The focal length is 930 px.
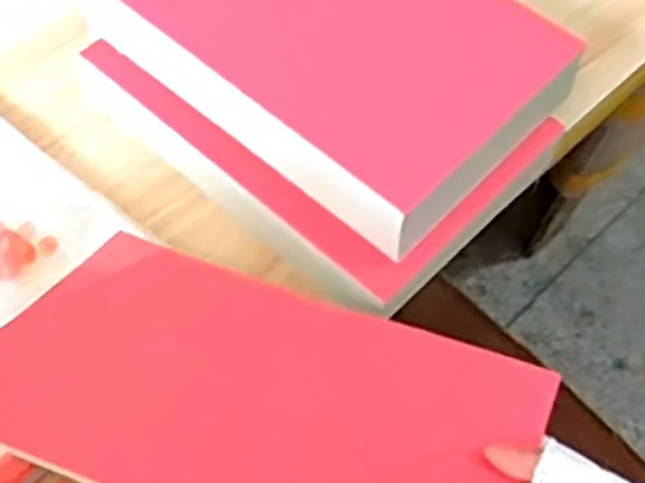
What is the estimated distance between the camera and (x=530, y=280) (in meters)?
1.677

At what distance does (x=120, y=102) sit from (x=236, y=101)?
115 millimetres

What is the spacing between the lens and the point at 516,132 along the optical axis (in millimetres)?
646

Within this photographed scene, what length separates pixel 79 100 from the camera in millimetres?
702

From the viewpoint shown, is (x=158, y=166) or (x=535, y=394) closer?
(x=535, y=394)

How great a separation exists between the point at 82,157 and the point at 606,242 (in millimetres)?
1240

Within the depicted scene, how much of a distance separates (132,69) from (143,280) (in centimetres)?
16.6

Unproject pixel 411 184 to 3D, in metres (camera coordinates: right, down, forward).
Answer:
(0.066, -0.044, 0.716)

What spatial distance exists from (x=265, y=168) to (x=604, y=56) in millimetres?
344

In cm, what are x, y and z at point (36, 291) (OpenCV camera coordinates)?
(-18.7, 3.3, 59.4)

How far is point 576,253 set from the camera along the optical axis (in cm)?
169.8

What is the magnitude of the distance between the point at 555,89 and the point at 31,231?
372 millimetres

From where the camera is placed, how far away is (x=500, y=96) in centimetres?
68.1

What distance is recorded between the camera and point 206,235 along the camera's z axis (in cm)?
65.6

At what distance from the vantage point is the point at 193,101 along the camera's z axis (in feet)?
2.122

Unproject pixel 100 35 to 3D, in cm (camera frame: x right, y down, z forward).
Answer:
(-16.4, -15.3, 67.7)

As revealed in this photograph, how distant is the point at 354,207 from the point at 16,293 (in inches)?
8.90

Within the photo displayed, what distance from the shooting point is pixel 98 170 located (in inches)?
26.53

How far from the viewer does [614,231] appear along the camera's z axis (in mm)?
1725

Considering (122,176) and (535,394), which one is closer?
(535,394)
